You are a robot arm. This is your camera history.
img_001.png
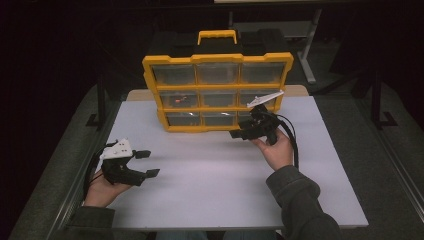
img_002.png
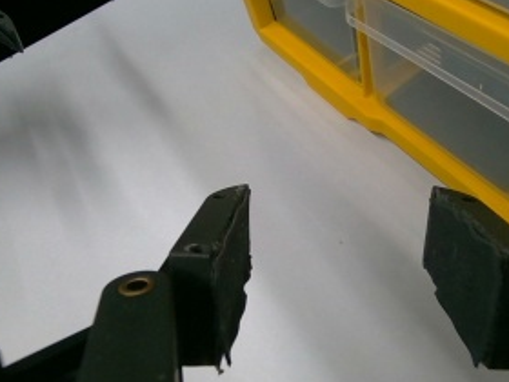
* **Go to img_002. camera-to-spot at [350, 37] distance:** 235 millimeters
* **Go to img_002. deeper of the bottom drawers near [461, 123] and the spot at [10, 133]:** the spot at [10, 133]
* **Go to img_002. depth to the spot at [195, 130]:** 328 millimeters
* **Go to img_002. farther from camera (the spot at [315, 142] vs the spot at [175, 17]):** the spot at [175, 17]
